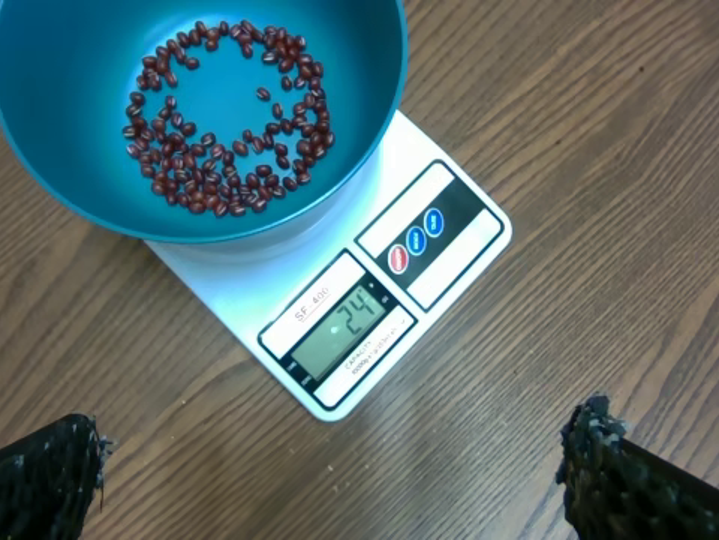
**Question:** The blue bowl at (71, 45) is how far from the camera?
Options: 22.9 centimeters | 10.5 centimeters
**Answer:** 22.9 centimeters

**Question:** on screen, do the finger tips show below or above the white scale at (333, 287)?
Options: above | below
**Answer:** below

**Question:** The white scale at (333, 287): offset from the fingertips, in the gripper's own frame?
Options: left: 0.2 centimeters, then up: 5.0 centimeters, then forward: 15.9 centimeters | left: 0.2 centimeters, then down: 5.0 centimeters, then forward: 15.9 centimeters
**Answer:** left: 0.2 centimeters, then down: 5.0 centimeters, then forward: 15.9 centimeters

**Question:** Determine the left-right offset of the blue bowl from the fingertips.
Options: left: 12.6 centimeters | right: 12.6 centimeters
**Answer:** left: 12.6 centimeters

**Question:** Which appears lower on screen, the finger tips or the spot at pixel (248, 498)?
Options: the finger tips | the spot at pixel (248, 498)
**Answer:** the spot at pixel (248, 498)

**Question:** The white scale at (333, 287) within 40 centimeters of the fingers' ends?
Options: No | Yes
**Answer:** Yes

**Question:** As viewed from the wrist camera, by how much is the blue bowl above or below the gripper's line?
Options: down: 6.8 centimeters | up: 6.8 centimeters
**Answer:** up: 6.8 centimeters

